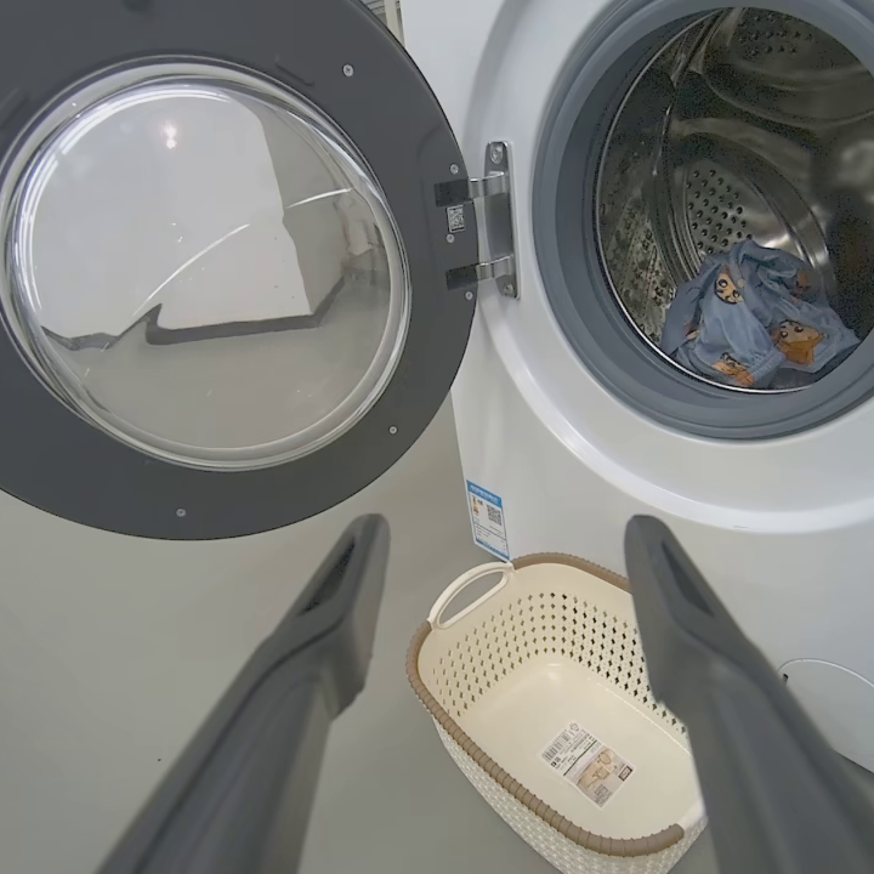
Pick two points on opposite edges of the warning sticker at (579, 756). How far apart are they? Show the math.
Actual size ≈ 6.9 cm
Opposite edges: (557, 737), (618, 789)
Size in pixels = √((618 - 557)² + (789 - 737)²) = 80 px
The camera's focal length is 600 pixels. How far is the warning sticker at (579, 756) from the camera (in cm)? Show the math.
Distance = focal length · actual size / size in pixels = 600 · 6.9 / 80 = 51.8 cm
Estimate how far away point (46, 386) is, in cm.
40.1
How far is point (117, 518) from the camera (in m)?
0.461
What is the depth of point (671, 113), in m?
0.691
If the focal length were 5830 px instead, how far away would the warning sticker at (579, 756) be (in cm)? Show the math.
Distance = focal length · actual size / size in pixels = 5830 · 6.9 / 80 = 502.8 cm
